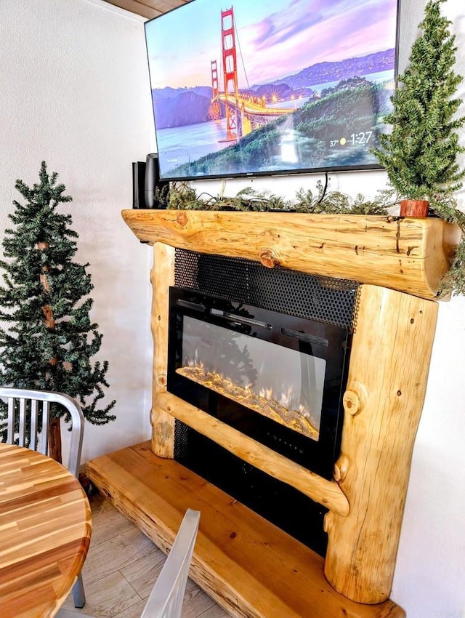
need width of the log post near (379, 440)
Approx. 0.26 m
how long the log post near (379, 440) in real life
Approx. 1.15 m
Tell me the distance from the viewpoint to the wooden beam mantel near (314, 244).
Approx. 2.25 m
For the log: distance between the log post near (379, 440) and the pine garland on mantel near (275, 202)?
Approx. 1.05 m
